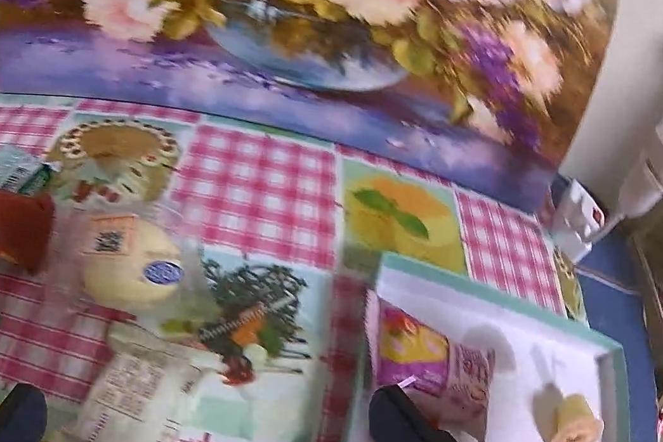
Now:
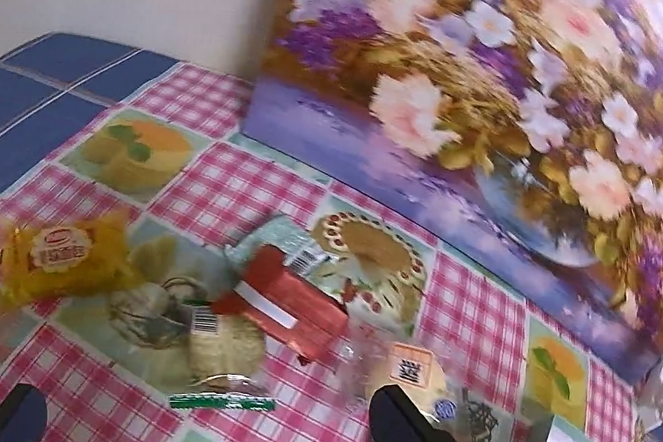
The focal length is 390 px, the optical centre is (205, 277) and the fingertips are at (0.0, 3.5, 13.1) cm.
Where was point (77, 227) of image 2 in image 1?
out of view
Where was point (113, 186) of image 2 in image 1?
out of view
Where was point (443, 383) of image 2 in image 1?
[161, 246]
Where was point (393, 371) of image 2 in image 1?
[89, 247]
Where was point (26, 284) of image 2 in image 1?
out of view
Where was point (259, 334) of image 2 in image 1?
out of view
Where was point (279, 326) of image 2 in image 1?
out of view
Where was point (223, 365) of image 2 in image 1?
out of view
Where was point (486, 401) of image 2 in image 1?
[279, 261]
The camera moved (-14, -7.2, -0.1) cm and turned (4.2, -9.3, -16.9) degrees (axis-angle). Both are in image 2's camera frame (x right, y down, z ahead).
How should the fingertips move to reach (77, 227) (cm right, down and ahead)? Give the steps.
Match in image 1: out of view, so can't triangulate
Depth by eye ≈ 25.1 cm
Right of the camera ≈ -8.6 cm
Down from the camera ≈ -3.3 cm
Offset = (right, down, depth) - fingertips = (-8.6, -3.3, 25.1) - (0.0, 3.5, 13.1) = (-8.6, -6.8, 12.0) cm
Would closing now pinch that exact spot? no
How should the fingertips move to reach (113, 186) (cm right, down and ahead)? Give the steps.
Match in image 1: out of view, so can't triangulate
Depth by eye ≈ 33.9 cm
Right of the camera ≈ -8.3 cm
Down from the camera ≈ -8.2 cm
Offset = (right, down, depth) - fingertips = (-8.3, -8.2, 33.9) - (0.0, 3.5, 13.1) = (-8.3, -11.7, 20.8) cm
Would closing now pinch that exact spot? no
